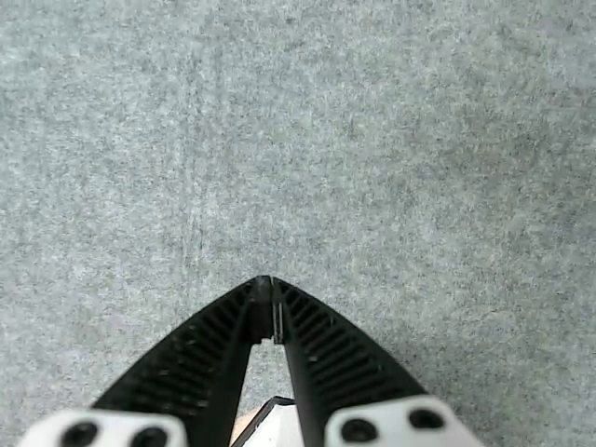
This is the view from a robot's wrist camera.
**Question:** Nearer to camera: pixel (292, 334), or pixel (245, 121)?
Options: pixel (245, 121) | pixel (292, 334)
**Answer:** pixel (292, 334)

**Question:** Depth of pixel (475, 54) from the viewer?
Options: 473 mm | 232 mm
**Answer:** 232 mm

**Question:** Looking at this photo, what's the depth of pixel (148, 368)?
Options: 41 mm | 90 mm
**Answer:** 90 mm

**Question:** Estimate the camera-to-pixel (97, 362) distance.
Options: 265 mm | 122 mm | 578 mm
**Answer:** 265 mm

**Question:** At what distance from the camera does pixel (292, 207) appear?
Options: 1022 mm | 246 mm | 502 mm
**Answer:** 246 mm

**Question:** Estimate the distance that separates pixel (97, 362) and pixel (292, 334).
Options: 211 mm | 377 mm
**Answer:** 211 mm

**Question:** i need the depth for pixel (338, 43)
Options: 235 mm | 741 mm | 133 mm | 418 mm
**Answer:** 235 mm

